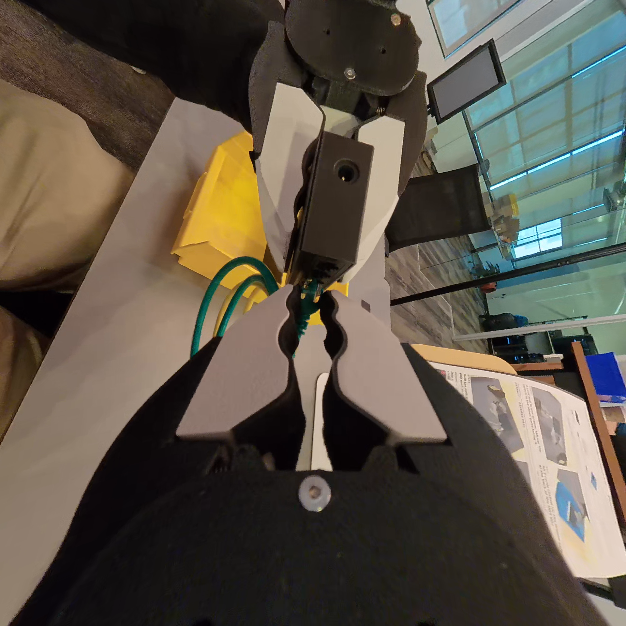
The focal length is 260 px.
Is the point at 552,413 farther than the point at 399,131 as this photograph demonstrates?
Yes

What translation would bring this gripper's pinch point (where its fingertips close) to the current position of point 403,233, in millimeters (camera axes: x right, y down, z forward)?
(441, -379, 1137)

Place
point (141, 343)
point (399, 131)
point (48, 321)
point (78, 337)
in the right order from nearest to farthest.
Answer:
point (399, 131), point (78, 337), point (141, 343), point (48, 321)

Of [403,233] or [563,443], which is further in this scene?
[403,233]

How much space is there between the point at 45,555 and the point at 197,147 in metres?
0.54

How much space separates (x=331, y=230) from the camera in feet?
0.35

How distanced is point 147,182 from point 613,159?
24.169 feet

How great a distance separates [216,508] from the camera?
0.154ft

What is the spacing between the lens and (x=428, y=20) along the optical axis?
3526mm

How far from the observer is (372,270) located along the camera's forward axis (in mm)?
865

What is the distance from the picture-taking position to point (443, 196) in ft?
4.27

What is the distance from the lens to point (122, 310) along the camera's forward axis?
317mm

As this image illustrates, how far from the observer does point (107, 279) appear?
31.1 cm

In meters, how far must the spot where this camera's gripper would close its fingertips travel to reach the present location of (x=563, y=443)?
0.61

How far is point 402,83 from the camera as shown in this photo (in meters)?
0.14

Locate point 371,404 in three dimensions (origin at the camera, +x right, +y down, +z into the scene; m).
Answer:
(0.016, 0.025, 0.071)

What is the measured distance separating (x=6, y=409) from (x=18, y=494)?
0.08 meters

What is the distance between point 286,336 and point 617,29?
6.13 metres

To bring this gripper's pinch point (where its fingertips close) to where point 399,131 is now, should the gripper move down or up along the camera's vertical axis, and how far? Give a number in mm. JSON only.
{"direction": "up", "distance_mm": 89}

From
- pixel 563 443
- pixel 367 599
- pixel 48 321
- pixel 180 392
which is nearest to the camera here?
pixel 367 599

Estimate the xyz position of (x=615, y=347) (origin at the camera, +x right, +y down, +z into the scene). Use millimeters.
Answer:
(4628, 522, 4024)

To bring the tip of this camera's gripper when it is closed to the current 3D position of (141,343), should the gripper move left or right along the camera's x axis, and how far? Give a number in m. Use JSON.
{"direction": "left", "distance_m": 0.213}

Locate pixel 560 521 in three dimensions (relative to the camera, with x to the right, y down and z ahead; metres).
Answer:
(0.382, 0.321, 0.405)

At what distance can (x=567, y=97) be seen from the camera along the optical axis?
407.9 cm

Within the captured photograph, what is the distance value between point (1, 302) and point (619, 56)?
6.60 meters

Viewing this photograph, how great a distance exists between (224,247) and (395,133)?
357mm
